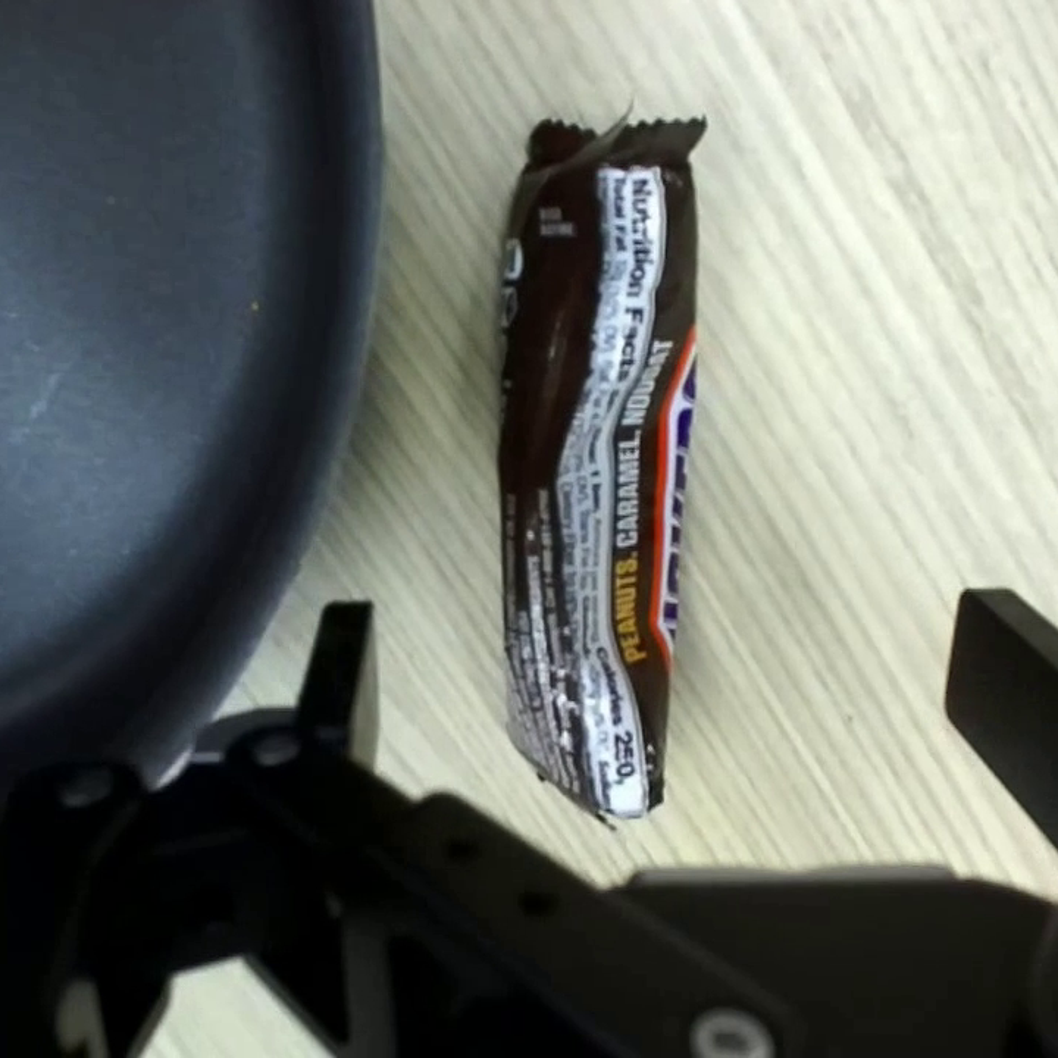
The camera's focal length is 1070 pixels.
So how long's the brown bar at x=597, y=469? A rough figure will do. Reply in plain English. 0.12 metres end to end.
Tell me how far it is between the desk at x=908, y=366 and the pan at x=102, y=325. A rough figure will do. Reply in plain English. About 0.15 metres, straight-line.
Where along the depth axis is the pan at x=102, y=325, counting from the camera? A rough figure will do. Reply in plain English. It's 0.21 metres away.
